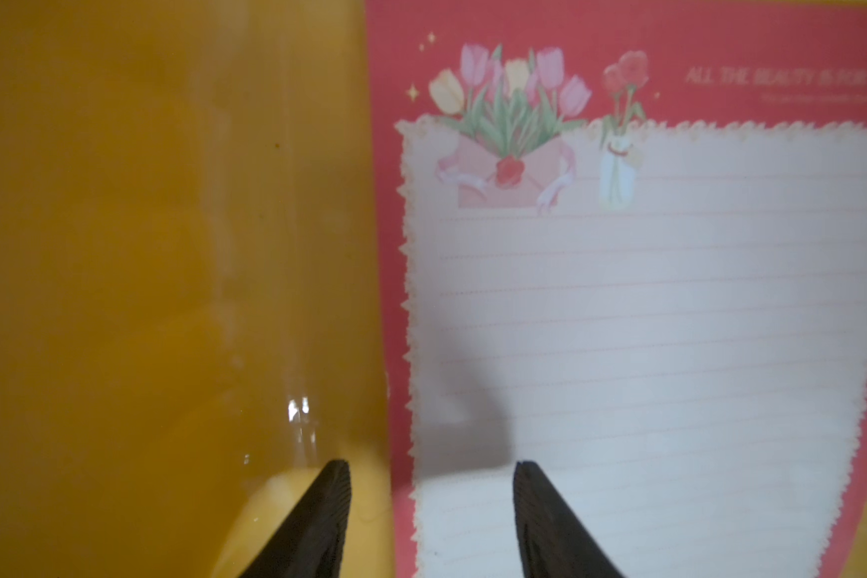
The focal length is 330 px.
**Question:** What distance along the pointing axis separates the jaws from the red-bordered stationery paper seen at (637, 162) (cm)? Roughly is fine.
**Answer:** Estimated 3 cm.

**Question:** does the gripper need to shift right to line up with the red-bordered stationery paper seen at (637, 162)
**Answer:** Yes

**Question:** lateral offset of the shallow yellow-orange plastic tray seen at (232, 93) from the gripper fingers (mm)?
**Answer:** 46 mm left, roughly.

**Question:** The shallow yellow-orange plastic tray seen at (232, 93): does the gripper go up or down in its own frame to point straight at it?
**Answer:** Move up.

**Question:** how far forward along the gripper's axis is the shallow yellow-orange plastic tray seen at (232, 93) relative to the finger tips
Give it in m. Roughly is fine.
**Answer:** About 0.03 m.

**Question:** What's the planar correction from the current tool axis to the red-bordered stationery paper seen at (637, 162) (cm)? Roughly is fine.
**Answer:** Go 5 cm right and 8 cm up.

